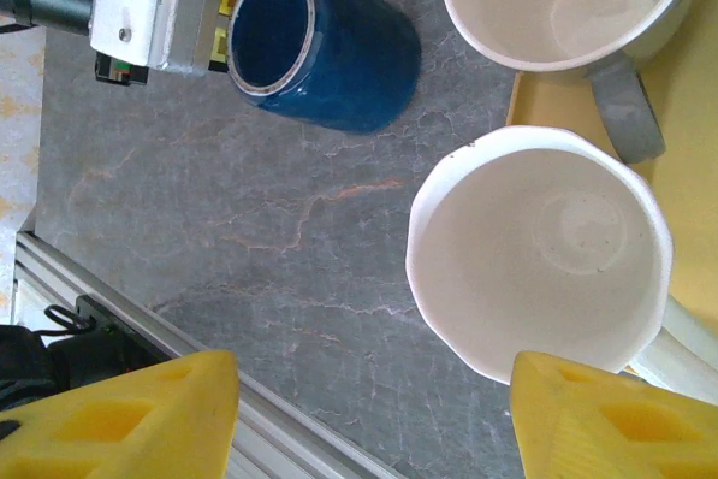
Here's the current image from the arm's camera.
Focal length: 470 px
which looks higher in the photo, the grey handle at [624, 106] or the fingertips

In the photo, the grey handle at [624, 106] appears higher than the fingertips.

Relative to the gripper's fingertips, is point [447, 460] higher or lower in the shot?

Point [447, 460] is lower in the shot.

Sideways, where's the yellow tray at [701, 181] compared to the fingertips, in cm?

For the yellow tray at [701, 181]: 14.9 cm right.

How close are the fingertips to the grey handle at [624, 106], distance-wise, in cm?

The grey handle at [624, 106] is 12.2 cm away.

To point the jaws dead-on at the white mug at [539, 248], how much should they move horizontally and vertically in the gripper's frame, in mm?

It's 85 mm right and 59 mm down.

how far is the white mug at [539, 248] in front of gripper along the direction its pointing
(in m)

Still 0.139 m.

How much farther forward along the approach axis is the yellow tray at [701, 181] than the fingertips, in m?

Approx. 0.126 m.

